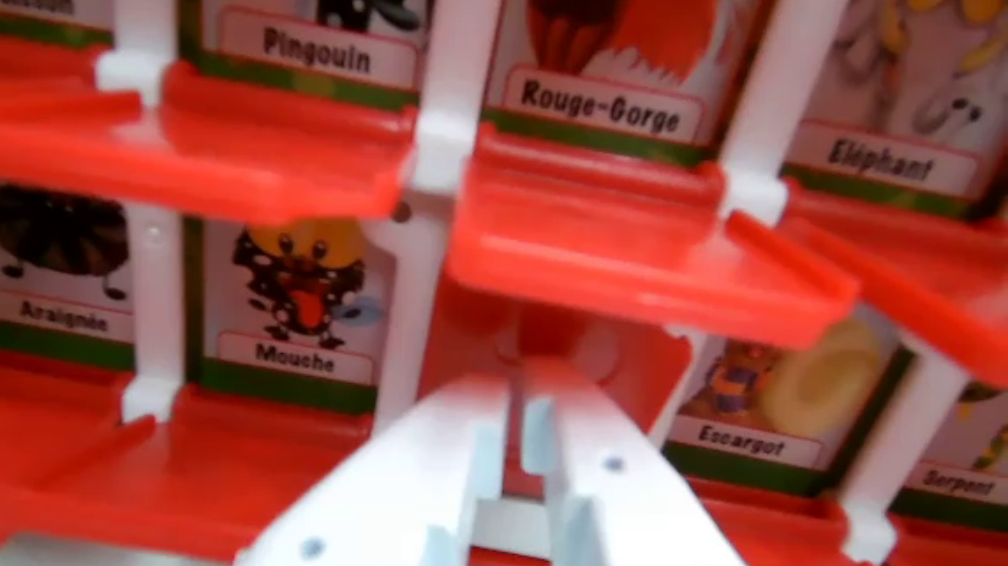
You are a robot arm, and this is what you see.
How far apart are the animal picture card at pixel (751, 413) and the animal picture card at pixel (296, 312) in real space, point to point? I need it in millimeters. 61 millimeters.
